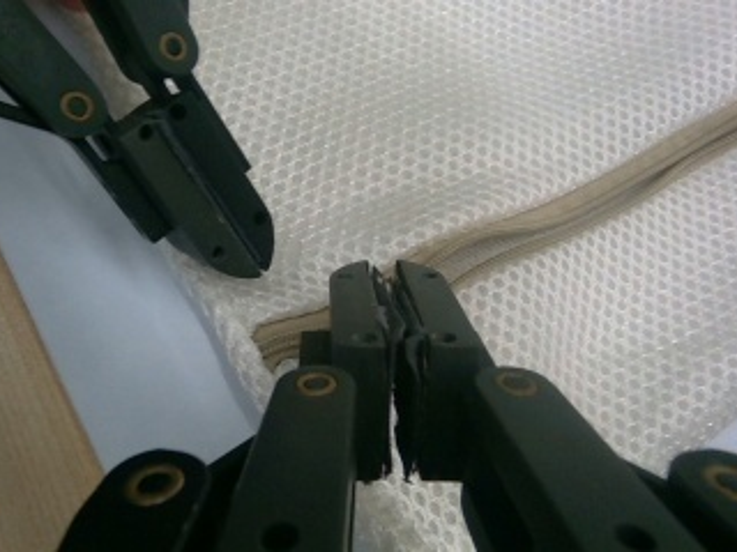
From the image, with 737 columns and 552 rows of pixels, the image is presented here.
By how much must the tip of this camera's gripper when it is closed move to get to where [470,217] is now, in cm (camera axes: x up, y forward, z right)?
(2.2, 1.9, 2.4)

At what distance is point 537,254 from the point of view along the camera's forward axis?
123 mm

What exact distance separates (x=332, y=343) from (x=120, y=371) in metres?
0.069

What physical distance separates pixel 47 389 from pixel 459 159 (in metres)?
0.125

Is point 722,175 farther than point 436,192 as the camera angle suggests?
Yes

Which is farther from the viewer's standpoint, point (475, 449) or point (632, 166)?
point (632, 166)

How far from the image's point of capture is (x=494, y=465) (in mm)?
62

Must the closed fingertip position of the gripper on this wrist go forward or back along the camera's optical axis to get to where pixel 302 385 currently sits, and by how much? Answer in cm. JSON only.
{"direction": "back", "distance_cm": 4.4}

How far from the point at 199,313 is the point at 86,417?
0.035 meters

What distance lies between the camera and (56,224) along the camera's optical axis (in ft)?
0.393

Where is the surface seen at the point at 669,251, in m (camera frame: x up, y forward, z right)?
(0.007, 0.139, 0.081)

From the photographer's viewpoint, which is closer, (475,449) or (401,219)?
(475,449)

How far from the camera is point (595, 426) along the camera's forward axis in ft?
0.358

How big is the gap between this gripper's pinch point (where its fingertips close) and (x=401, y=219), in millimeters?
21

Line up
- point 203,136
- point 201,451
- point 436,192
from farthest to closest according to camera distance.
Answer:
1. point 436,192
2. point 201,451
3. point 203,136

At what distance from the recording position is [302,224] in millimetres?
114

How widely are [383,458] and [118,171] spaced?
0.235 ft

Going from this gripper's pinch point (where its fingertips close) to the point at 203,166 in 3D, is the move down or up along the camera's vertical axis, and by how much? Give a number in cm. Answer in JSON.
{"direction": "up", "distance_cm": 2.8}

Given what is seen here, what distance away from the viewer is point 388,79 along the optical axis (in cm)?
14.8

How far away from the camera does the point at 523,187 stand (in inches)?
5.68

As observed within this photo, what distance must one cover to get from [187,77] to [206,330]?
59mm

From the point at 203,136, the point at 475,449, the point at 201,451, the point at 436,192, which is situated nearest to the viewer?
the point at 475,449

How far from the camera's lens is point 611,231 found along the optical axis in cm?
13.7

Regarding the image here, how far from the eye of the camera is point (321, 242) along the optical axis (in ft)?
0.367

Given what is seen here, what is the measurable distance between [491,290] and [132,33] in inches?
3.49

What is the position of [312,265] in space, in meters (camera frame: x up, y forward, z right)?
(0.002, 0.108, -0.012)

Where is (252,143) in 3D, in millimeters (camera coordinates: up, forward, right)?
(35, 130, -31)
